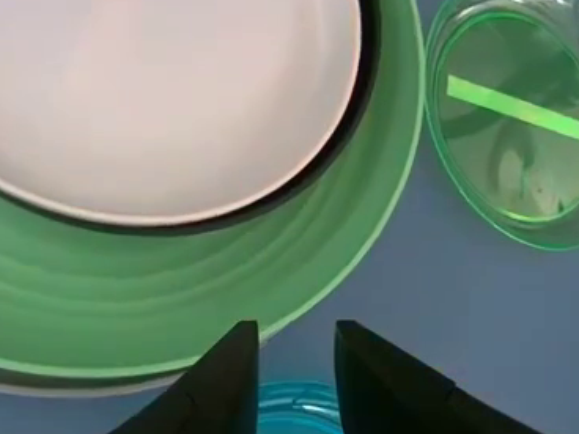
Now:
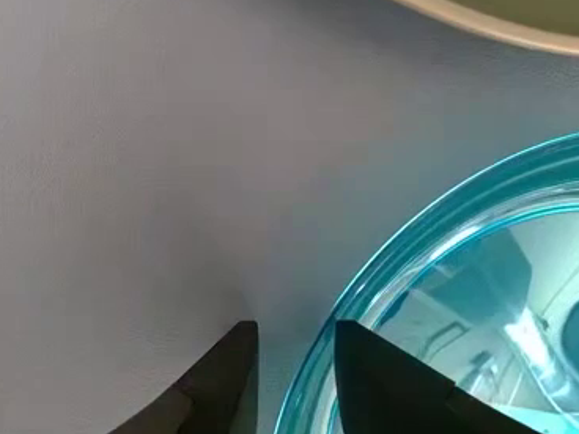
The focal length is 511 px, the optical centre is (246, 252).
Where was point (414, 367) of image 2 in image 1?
on the gripper
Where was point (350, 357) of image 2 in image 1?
on the gripper
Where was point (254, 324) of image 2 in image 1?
on the gripper
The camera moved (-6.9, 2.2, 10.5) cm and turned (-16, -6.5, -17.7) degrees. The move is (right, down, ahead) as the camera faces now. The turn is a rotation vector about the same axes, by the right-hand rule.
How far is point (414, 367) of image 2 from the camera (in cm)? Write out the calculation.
In image 1: it moves with the camera, so can't triangulate
Estimated depth ≈ 8.2 cm
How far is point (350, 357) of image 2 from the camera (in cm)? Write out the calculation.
In image 1: it moves with the camera, so can't triangulate
Estimated depth ≈ 9.2 cm
